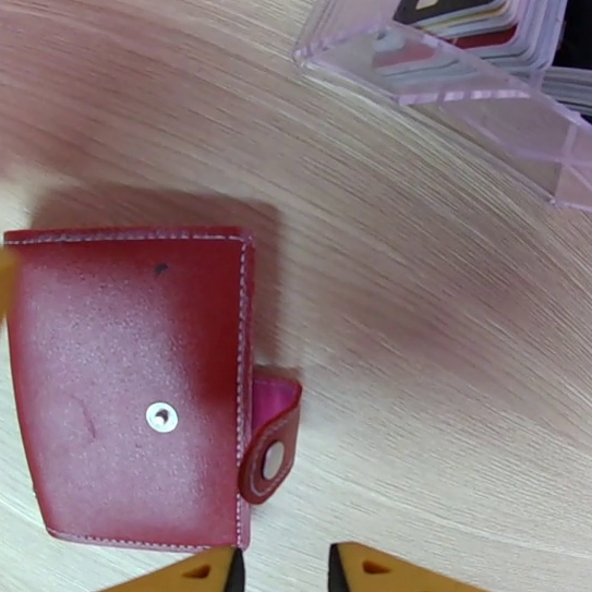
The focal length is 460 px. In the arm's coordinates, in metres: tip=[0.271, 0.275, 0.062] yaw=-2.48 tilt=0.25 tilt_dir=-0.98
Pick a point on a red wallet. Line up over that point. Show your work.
Red wallet: at (155, 431)
Where the gripper would land: (285, 448)
Error right in the picture ≈ -0.037 m
Error up in the picture ≈ 0.014 m
Picture right, in the arm's axes = (cos(yaw), sin(yaw)) = (cos(-2.48), sin(-2.48)) = (-0.789, -0.614)
Picture up, in the arm's axes = (-sin(yaw), cos(yaw)) = (0.614, -0.789)
Move = error right × picture right + error up × picture up = -0.037 × (-0.789, -0.614) + 0.014 × (0.614, -0.789) = (0.038, 0.012) m
Goal = tip + move = (0.271, 0.275) + (0.038, 0.012) = (0.309, 0.287) m
Length of the move = √(0.038² + 0.012²) = 0.040 m
Lined up before moving (within 0.02 m)? 0.040 ≥ 0.02, so no
